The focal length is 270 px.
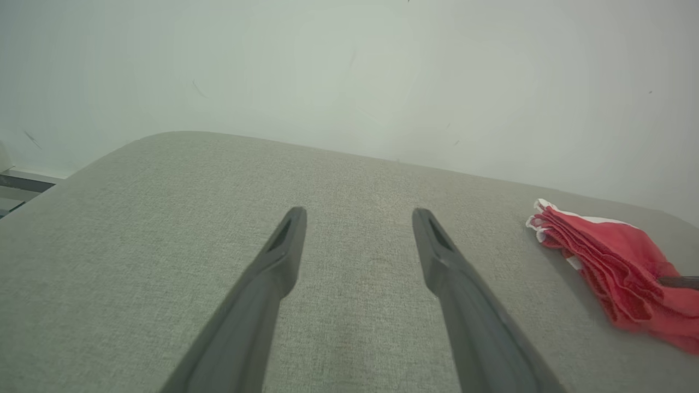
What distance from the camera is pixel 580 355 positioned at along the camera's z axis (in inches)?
7.76

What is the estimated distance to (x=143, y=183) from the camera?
0.286m

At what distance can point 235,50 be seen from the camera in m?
0.512

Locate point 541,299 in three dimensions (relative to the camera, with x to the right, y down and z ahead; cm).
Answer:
(17.4, 8.4, 23.3)

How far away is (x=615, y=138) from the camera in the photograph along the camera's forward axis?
1.954ft

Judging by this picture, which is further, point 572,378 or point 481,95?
point 481,95

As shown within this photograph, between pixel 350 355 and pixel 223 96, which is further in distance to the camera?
pixel 223 96

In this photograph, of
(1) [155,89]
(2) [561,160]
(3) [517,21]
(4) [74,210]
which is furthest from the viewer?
(2) [561,160]

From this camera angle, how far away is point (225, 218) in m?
0.254

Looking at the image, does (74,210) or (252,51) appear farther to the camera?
(252,51)

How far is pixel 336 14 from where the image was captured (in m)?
0.482

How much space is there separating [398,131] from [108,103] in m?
0.657

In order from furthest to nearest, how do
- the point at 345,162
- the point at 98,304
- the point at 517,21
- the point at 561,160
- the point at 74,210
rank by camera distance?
the point at 561,160 > the point at 517,21 > the point at 345,162 > the point at 74,210 > the point at 98,304

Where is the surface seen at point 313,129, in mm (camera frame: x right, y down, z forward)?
(-83, -177, 599)

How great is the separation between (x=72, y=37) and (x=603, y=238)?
92.5 centimetres

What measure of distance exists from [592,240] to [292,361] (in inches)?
11.19

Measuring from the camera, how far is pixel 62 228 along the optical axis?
22.0 centimetres

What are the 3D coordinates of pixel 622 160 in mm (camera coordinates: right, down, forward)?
(683, -117, 625)

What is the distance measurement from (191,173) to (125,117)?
456mm

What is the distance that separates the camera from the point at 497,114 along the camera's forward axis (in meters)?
0.575

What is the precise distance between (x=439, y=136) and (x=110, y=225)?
0.593m

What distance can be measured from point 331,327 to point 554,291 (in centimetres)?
21.5

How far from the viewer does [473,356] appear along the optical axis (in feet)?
0.203
